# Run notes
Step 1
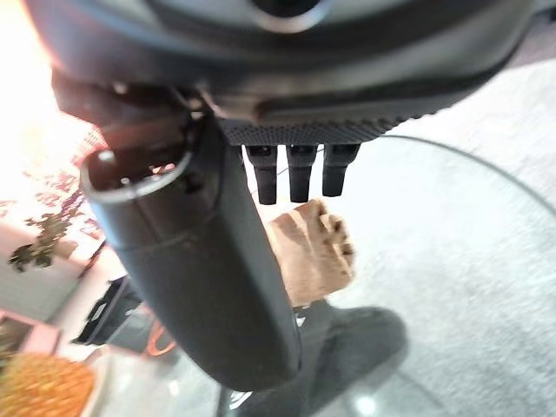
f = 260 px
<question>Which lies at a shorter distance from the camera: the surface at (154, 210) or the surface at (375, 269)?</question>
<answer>The surface at (154, 210) is closest.</answer>
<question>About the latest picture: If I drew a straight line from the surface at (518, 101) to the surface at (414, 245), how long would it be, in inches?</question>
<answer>roughly 16.3 inches</answer>
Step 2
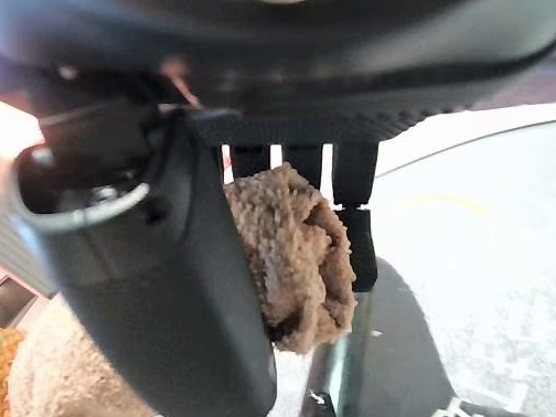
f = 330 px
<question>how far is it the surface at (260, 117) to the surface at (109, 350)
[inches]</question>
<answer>About 2.2 inches.</answer>
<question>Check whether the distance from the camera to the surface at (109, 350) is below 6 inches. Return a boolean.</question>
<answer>true</answer>
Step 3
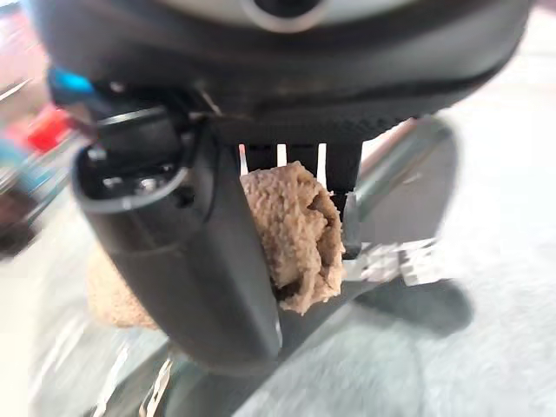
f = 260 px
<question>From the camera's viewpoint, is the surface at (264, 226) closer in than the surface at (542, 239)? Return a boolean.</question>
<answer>true</answer>
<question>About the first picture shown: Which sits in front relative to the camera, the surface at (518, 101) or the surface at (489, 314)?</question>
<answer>That would be the surface at (489, 314).</answer>
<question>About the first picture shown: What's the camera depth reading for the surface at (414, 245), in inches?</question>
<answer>22.4 inches from the camera.</answer>
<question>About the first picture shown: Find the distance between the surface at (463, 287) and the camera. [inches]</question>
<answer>Close to 18.0 inches.</answer>
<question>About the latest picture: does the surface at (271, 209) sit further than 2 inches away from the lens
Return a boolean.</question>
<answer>true</answer>
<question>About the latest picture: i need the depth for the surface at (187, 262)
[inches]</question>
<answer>I'd estimate 2.4 inches.</answer>
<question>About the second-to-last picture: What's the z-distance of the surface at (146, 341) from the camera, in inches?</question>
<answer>Its depth is about 2.5 inches.</answer>
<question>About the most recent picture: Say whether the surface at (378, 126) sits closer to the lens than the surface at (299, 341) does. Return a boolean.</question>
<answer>true</answer>
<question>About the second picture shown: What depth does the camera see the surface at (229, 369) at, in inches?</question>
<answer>About 2.9 inches from the camera.</answer>
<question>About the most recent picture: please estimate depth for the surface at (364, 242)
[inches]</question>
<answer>Close to 6.9 inches.</answer>
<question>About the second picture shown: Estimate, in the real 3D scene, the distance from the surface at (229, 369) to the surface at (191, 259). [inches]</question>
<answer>Roughly 1.3 inches.</answer>
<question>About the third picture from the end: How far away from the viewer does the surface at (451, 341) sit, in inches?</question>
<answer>Maybe 16.8 inches.</answer>
